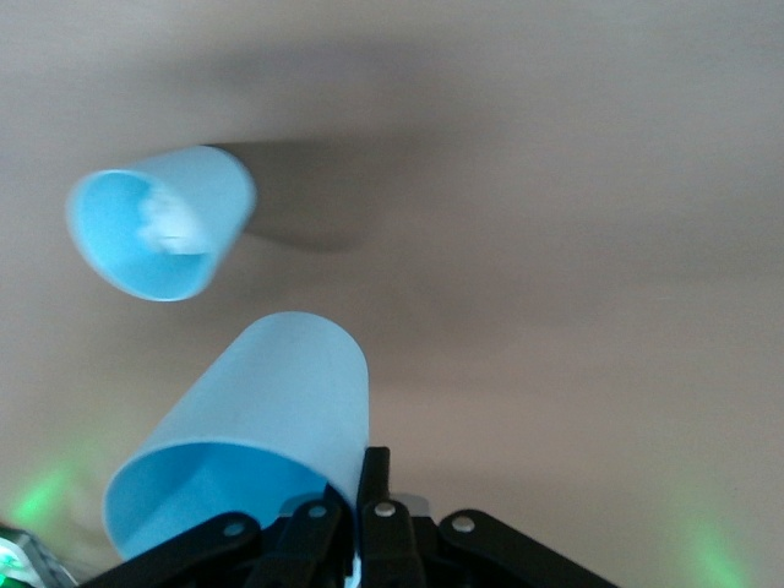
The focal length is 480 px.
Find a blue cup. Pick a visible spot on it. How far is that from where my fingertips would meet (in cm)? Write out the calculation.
Where the fingertips would meet: pixel (363, 468), depth ~ 16.4 cm
Blue cup: pixel (156, 223), depth ~ 27.2 cm
Forward = object depth - fingertip depth = 27.2 - 16.4 = 10.8 cm
Right of the fingertips ~ -12.7 cm
Down from the fingertips ~ -10.2 cm
Straight-line distance = sqrt(forward**2 + right**2 + down**2) = sqrt(10.8**2 + (-12.7)**2 + (-10.2)**2) = 19.5 cm
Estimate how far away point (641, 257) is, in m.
0.30
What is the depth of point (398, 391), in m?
0.39
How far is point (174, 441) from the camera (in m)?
0.12
